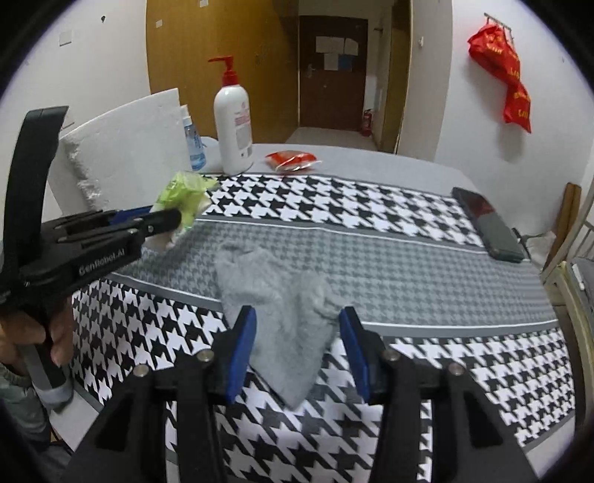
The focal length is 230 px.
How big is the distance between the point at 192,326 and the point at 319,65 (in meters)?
3.860

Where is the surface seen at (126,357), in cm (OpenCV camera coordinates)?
(-13.9, 8.5, 13.1)

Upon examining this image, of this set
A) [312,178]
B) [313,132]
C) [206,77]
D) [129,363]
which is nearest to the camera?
[129,363]

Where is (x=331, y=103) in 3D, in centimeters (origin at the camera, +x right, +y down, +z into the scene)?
(54.6, -237.6, 304.3)

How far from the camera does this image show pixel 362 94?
283.1 centimetres

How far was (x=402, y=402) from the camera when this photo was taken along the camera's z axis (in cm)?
5.2

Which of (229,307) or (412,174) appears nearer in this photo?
(229,307)

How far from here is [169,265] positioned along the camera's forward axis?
0.205m

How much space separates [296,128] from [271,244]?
363.9 centimetres

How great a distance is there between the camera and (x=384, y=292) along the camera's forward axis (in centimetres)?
18.1

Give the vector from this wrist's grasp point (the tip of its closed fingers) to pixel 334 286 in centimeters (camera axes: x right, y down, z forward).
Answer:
(3.0, -0.9, 5.8)

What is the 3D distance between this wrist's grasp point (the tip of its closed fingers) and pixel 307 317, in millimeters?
31

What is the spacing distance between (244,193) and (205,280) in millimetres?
152

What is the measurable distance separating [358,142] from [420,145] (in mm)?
1844

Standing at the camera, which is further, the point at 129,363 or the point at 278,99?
the point at 278,99

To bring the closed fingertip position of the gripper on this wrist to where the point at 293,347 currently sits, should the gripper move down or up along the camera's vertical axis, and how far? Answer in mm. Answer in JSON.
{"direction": "down", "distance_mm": 28}

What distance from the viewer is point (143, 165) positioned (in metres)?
0.201

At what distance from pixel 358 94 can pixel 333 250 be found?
146.74 inches

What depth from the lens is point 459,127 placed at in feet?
2.794

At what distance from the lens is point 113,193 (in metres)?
0.168

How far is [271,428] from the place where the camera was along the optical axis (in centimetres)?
10.8

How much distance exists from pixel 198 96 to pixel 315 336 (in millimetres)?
1546

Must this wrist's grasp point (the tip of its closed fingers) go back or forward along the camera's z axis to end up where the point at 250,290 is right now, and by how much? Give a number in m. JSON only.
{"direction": "forward", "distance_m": 0.046}

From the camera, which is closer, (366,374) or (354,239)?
(366,374)

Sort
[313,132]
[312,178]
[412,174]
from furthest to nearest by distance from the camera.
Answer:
[313,132] > [412,174] > [312,178]

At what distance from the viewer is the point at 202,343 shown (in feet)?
0.489

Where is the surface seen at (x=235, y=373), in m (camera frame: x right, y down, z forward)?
(-0.023, 0.045, 0.074)
